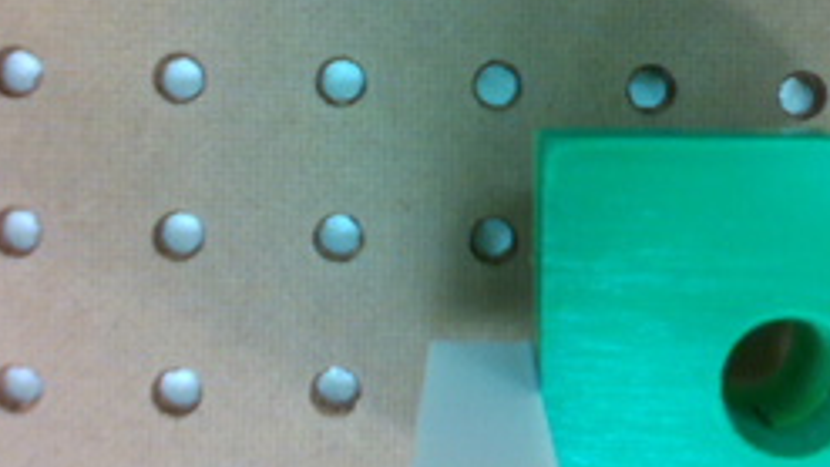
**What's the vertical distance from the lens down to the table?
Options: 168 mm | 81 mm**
168 mm

